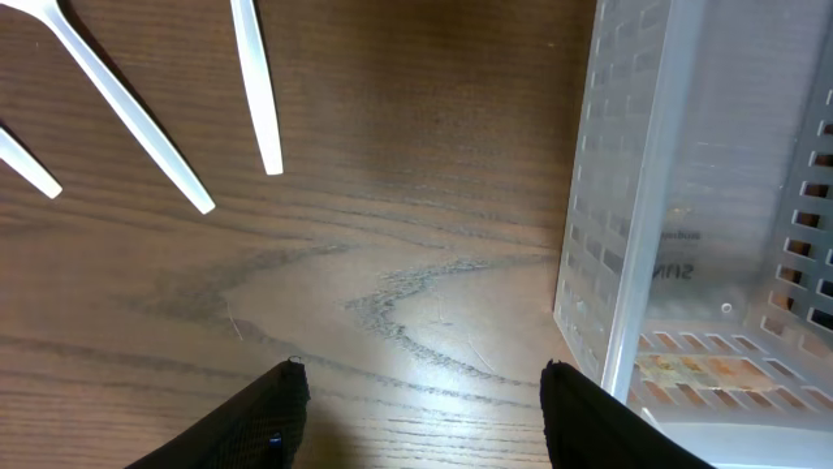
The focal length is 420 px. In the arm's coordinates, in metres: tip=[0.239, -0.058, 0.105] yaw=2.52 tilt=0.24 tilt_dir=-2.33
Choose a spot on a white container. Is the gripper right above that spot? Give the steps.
White container: pixel (695, 293)
Spot straight below the gripper: (410, 252)
Error right in the picture ≈ 0.147 m
Error up in the picture ≈ -0.021 m
Picture right, in the arm's axes = (cos(yaw), sin(yaw)) = (cos(2.52), sin(2.52)) = (-0.813, 0.582)
Picture up, in the arm's axes = (-sin(yaw), cos(yaw)) = (-0.582, -0.813)
Move = error right * picture right + error up * picture up = 0.147 * (-0.813, 0.582) + (-0.021) * (-0.582, -0.813) = (-0.107, 0.103) m
New position = tip + move = (0.239, -0.058) + (-0.107, 0.103) = (0.132, 0.045) m
Distance to move = sqrt((-0.107)^2 + 0.103^2) = 0.149 m
Lined up (within 0.02 m)? 0.149 >= 0.02, so no
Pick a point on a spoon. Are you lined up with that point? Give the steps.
Spoon: pixel (99, 71)
Spot straight below the gripper: (410, 252)
Error right in the picture ≈ -0.139 m
Error up in the picture ≈ 0.085 m
Picture right, in the arm's axes = (cos(yaw), sin(yaw)) = (cos(2.52), sin(2.52)) = (-0.813, 0.582)
Picture up, in the arm's axes = (-sin(yaw), cos(yaw)) = (-0.582, -0.813)
Move = error right * picture right + error up * picture up = -0.139 * (-0.813, 0.582) + 0.085 * (-0.582, -0.813) = (0.064, -0.150) m
New position = tip + move = (0.239, -0.058) + (0.064, -0.150) = (0.303, -0.208) m
Distance to move = sqrt(0.064^2 + (-0.150)^2) = 0.163 m
Lined up (within 0.02 m)? 0.163 >= 0.02, so no
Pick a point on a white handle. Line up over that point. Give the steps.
White handle: pixel (247, 30)
Spot straight below the gripper: (410, 252)
Error right in the picture ≈ -0.072 m
Error up in the picture ≈ 0.102 m
Picture right, in the arm's axes = (cos(yaw), sin(yaw)) = (cos(2.52), sin(2.52)) = (-0.813, 0.582)
Picture up, in the arm's axes = (-sin(yaw), cos(yaw)) = (-0.582, -0.813)
Move = error right * picture right + error up * picture up = -0.072 * (-0.813, 0.582) + 0.102 * (-0.582, -0.813) = (-0.001, -0.125) m
New position = tip + move = (0.239, -0.058) + (-0.001, -0.125) = (0.238, -0.183) m
Distance to move = sqrt((-0.001)^2 + (-0.125)^2) = 0.125 m
Already lined up (within 0.02 m)? 0.125 >= 0.02, so no
